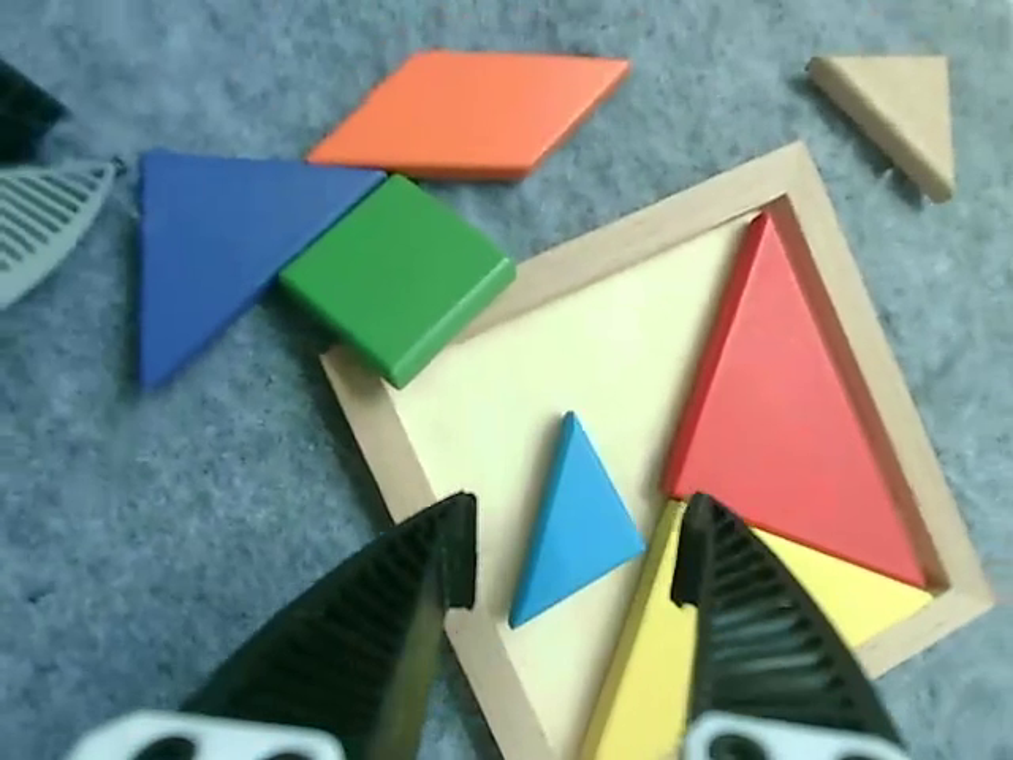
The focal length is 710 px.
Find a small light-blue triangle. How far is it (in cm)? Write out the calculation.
Position in the image: (573, 523)
Edges: (536, 518), (642, 548)
Size in pixels = √((642 - 536)² + (548 - 518)²) = 110 px
Actual size ≈ 2.5 cm
Depth = focal length · actual size / size in pixels = 710 · 2.5 / 110 = 16.1 cm
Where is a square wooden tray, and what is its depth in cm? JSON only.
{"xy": [632, 241], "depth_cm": 16.0}
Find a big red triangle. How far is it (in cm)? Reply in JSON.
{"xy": [793, 420], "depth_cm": 16.4}
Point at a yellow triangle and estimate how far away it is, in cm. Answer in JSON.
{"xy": [861, 597], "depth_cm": 16.6}
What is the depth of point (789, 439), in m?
0.164
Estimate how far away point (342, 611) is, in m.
0.094
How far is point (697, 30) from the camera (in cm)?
17.1
